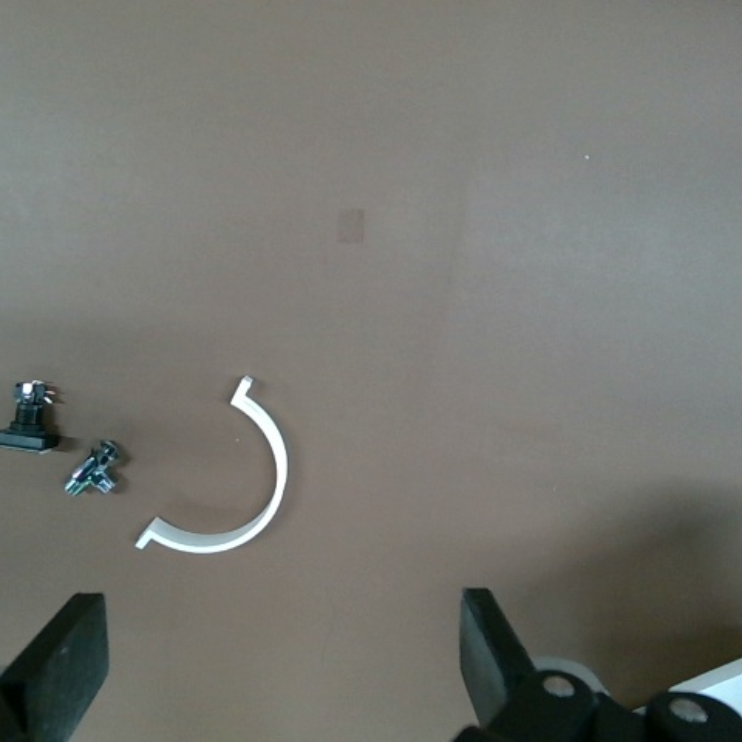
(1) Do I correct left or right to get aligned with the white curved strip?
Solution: left
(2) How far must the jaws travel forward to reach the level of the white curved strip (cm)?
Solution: 40.0 centimetres
